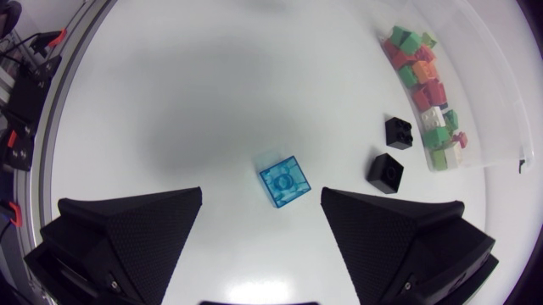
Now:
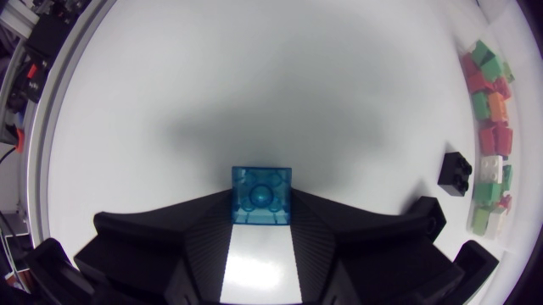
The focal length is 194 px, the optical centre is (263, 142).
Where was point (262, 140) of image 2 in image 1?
[250, 152]
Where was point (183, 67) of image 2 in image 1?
[173, 114]
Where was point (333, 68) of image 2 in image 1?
[283, 89]
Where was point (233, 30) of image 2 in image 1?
[203, 77]
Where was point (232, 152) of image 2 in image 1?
[232, 167]
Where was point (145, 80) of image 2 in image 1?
[142, 131]
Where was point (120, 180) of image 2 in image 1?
hidden
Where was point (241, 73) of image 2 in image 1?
[220, 109]
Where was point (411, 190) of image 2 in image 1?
[367, 154]
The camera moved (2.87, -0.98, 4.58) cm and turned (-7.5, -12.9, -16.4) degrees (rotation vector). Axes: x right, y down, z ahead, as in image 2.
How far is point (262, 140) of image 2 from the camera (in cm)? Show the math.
Match in image 1: (250, 152)
Lens distortion: small
With the camera's turn undone = (250, 152) rotated by (7.5, 12.9, 16.4) degrees = (295, 129)
Disparity in x = 295 − 262 = 33 px
Pixels from centre = 295 − 263 = 32 px
Depth = (focal length × move right − pixels from centre × move ahead) / disparity = (194 × 2.87 − 32 × 4.58) / 33 = (556.78 − 146.56) / 33 = 410.22 / 33 = 12.4 cm
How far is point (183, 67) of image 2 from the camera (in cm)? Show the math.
Match in image 1: (173, 114)
Lens distortion: too large to triangulate
Depth ≈ 13.3 cm
